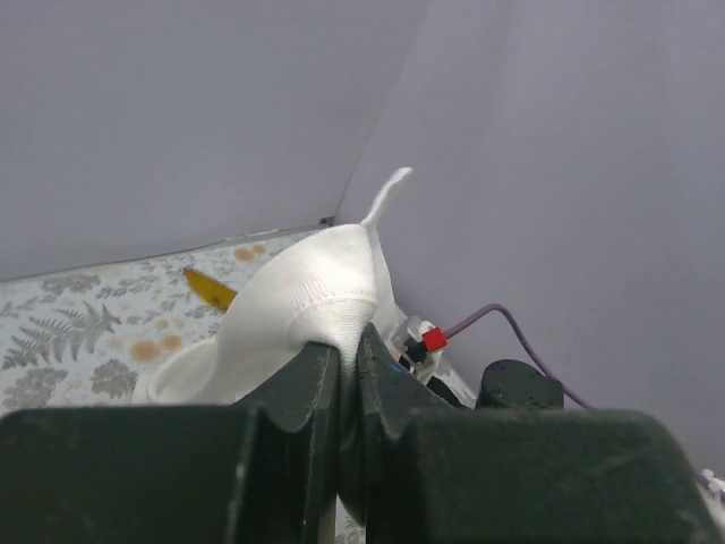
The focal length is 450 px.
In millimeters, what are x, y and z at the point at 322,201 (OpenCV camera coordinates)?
(-73, -174, 1035)

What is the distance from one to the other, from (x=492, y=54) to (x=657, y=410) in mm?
629

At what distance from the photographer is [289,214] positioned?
0.996m

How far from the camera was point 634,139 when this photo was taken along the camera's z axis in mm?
623

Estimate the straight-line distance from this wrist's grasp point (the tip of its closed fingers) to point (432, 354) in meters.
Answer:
0.274

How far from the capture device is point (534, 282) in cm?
77.3

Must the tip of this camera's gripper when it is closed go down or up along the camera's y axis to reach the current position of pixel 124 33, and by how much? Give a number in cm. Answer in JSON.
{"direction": "up", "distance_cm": 31.6}

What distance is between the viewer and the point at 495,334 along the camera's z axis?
84.6cm

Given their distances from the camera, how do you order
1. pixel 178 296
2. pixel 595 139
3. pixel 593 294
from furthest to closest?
pixel 178 296 → pixel 593 294 → pixel 595 139

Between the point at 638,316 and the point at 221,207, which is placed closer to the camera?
the point at 638,316

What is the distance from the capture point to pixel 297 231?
1.013 meters

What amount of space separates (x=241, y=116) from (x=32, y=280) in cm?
41.4

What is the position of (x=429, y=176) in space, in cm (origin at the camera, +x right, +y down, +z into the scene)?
(15.1, -19.8, 88.2)

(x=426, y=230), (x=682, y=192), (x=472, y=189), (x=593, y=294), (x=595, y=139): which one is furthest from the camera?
(x=426, y=230)

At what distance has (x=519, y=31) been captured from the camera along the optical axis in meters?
0.708

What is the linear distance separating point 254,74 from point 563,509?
75.8 centimetres

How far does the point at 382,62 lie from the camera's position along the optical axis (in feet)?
2.751

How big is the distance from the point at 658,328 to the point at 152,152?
31.71 inches

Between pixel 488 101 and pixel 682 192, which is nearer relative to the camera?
pixel 682 192

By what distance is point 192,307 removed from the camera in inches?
29.59

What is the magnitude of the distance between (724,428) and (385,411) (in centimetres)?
77.1

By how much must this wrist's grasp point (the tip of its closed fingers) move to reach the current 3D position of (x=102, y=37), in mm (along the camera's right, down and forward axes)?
(-302, -305, 380)

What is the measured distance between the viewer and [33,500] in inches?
1.17

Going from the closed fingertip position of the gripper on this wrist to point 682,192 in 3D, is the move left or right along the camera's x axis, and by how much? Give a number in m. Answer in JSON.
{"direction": "right", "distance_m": 0.447}

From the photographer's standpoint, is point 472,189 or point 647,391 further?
point 472,189

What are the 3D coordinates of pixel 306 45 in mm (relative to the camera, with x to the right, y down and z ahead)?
(-76, -370, 711)

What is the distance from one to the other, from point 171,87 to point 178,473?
2.303 feet
